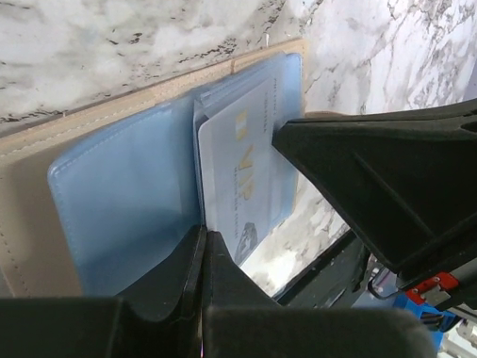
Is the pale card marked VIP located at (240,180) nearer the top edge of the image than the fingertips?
Yes
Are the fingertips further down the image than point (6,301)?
No
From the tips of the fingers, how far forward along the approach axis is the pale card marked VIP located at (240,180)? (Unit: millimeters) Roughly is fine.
~22 millimeters
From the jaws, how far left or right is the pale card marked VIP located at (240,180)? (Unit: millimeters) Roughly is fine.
Right by 15 millimeters
